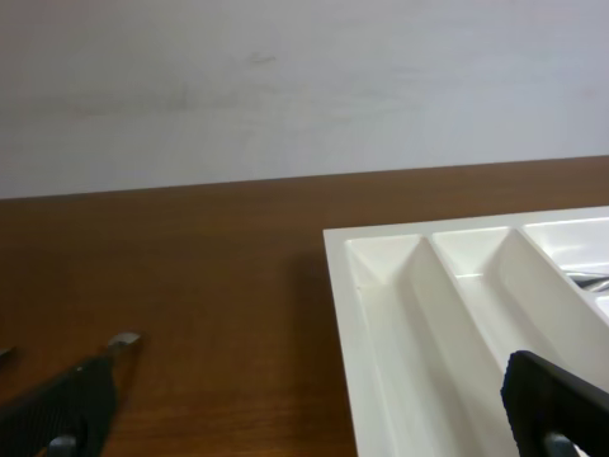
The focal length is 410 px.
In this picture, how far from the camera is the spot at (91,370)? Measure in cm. 8.7 centimeters.
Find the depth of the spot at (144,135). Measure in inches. 22.6 inches.
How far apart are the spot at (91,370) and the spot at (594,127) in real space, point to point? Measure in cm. 70.9 centimeters.
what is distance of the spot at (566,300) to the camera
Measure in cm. 30.0 centimeters.
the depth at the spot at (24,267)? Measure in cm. 45.2 centimeters.
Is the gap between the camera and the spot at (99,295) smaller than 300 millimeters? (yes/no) No.
